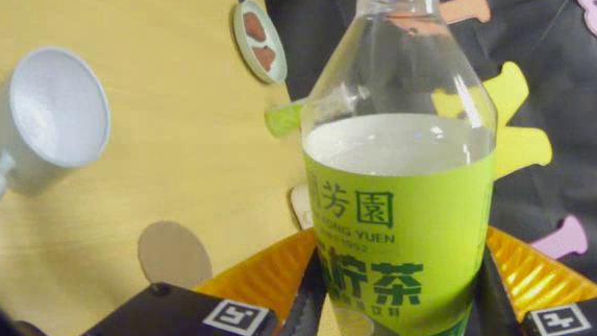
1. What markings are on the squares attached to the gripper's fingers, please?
They have black-and-white blocky patterns, like printed tracking markers.
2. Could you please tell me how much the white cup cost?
Sorry, the photo can't show that.
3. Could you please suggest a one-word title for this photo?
Tea
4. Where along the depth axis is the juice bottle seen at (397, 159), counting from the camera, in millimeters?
85 mm
